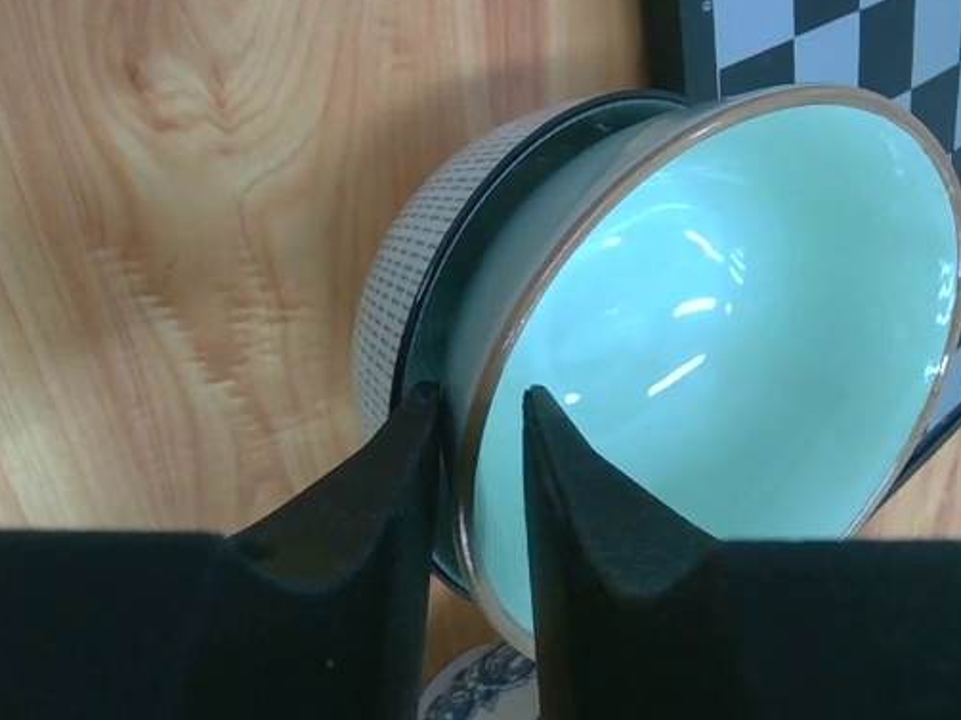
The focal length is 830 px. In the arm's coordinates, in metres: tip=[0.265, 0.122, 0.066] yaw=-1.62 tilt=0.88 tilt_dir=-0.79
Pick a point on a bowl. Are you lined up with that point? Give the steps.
Bowl: pixel (713, 283)
Where the gripper would land if it went straight down: (321, 325)
Error right in the picture ≈ 0.076 m
Error up in the picture ≈ 0.011 m
Picture right, in the arm's axes = (cos(yaw), sin(yaw)) = (cos(-1.62), sin(-1.62)) = (-0.049, -0.999)
Picture up, in the arm's axes = (-sin(yaw), cos(yaw)) = (0.999, -0.049)
Move = error right × picture right + error up × picture up = 0.076 × (-0.049, -0.999) + 0.011 × (0.999, -0.049) = (0.007, -0.076) m
New position = tip + move = (0.265, 0.122) + (0.007, -0.076) = (0.272, 0.046) m
Distance to move = √(0.007² + (-0.076)²) = 0.076 m
Lined up (within 0.02 m)? 0.076 ≥ 0.02, so no
